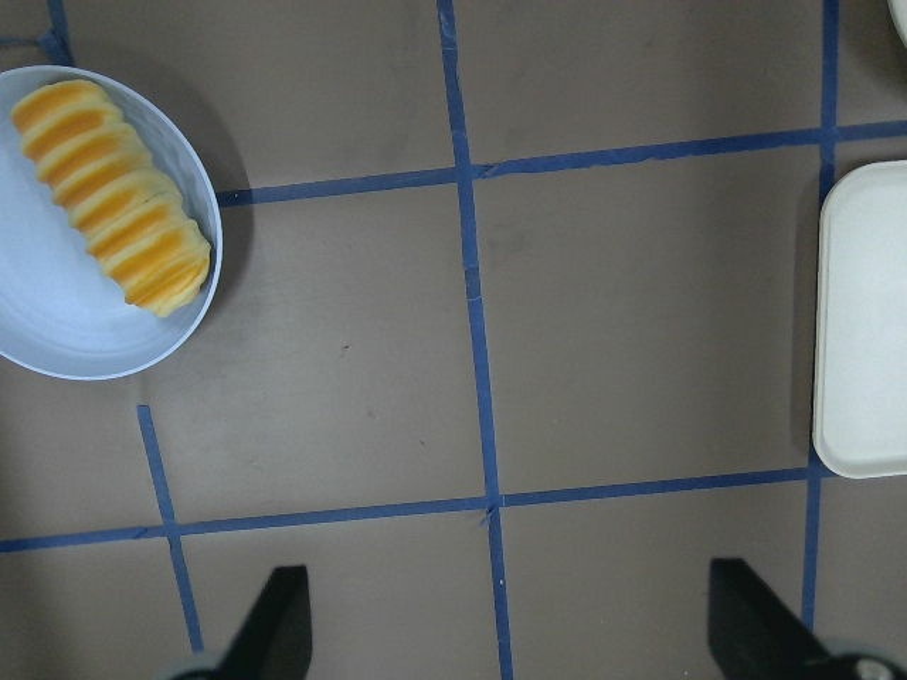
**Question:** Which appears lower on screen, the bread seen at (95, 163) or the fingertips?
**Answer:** the fingertips

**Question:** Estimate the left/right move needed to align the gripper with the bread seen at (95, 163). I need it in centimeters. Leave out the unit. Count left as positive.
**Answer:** 22.8

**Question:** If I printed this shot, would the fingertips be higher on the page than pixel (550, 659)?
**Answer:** yes

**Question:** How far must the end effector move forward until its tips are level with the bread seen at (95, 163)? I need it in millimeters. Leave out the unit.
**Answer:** 245

